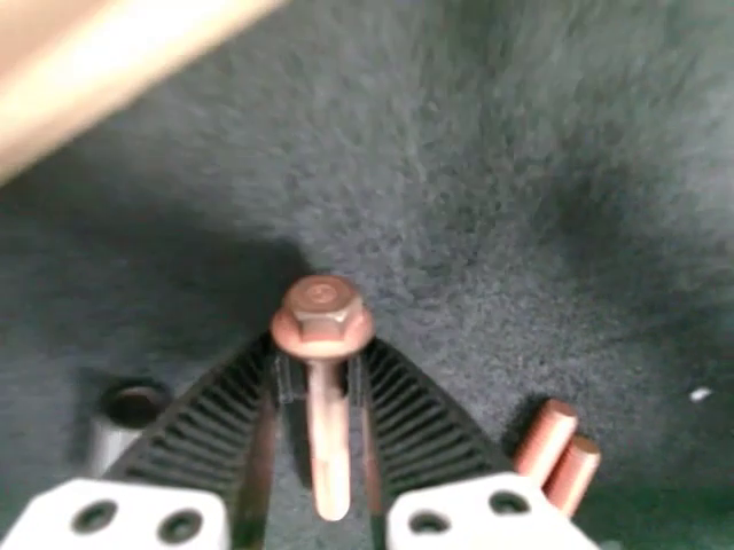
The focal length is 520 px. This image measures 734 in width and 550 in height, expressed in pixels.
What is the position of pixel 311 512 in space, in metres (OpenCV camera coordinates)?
(-0.014, 0.073, 0.156)

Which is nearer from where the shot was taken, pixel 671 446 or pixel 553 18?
pixel 553 18

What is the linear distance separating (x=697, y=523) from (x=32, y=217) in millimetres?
198

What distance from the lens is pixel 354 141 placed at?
0.104 m

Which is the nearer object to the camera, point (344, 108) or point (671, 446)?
point (344, 108)

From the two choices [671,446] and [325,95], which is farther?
[671,446]

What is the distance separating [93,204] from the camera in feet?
0.367

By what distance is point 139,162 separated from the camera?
10.7 centimetres

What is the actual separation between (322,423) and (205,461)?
0.043m

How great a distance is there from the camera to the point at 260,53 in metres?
0.098

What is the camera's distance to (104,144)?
0.106 meters

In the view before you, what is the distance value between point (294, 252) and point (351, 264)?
0.013m

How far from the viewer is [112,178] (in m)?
0.109

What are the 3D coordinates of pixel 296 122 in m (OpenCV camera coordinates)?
(-0.012, -0.029, 0.103)

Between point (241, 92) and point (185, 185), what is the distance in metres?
0.023

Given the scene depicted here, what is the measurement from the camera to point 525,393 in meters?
0.135

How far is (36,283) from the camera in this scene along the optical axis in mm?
120

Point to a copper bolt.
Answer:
(323, 332)
